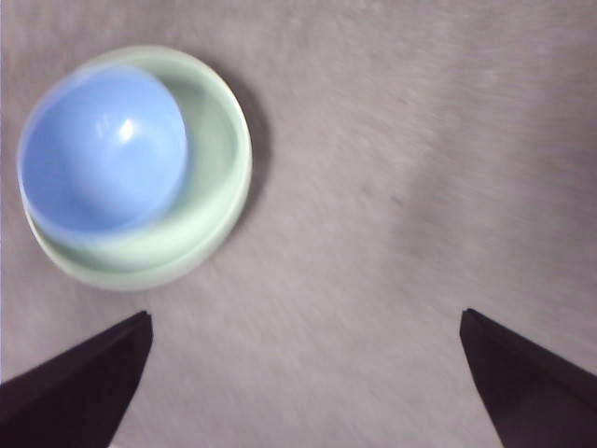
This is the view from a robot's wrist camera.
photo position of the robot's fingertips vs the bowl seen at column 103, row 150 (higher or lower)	Lower.
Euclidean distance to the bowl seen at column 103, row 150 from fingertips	12 inches.
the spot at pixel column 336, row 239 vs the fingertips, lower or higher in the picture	Higher.
